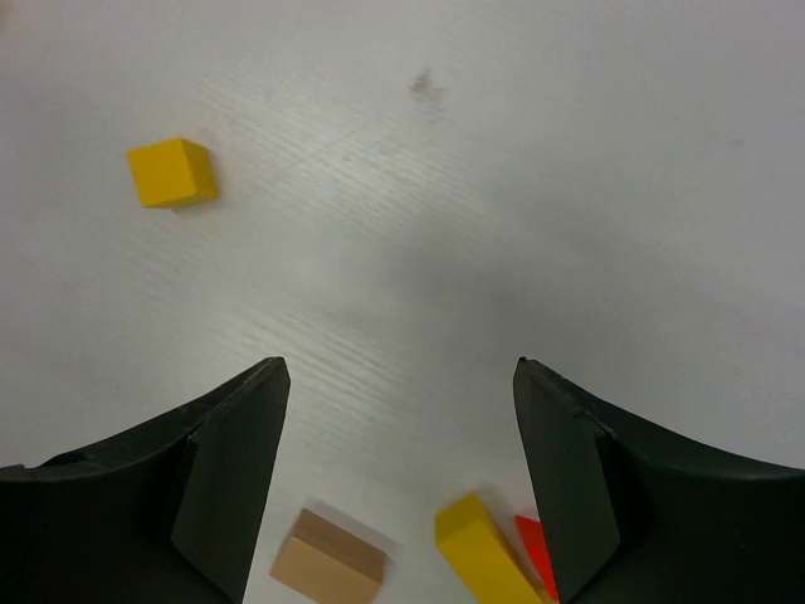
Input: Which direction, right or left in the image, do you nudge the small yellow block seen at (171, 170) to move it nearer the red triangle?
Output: Right.
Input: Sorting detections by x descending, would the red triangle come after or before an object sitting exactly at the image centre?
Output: Before.
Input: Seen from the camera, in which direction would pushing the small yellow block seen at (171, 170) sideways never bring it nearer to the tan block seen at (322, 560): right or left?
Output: Left.
